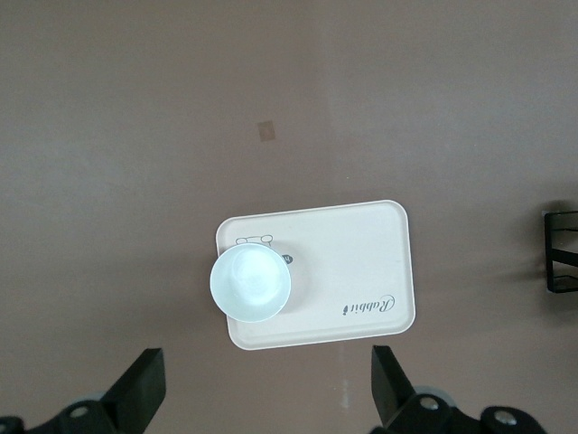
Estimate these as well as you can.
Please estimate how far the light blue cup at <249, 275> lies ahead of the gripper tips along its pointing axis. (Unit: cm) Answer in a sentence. Only counting the approach direction, the light blue cup at <249, 275> is forward of the fingertip plane by 38.8 cm.
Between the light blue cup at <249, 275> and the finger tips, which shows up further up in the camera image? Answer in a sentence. In the camera image, the light blue cup at <249, 275> appears further up.
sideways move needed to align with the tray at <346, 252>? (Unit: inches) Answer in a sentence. The TCP must translate sideways to align with the tray at <346, 252>, by 3.8 in to the right.
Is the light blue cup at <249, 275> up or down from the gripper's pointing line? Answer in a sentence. In the tool frame, the vertical direction toward the light blue cup at <249, 275> is down.
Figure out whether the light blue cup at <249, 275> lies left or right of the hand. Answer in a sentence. Measured against the claw, the light blue cup at <249, 275> lies left.
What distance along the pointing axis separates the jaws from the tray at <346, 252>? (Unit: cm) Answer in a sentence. The approach-axis offset between the TCP and the tray at <346, 252> is 40.2 cm.
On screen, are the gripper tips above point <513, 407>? Yes.
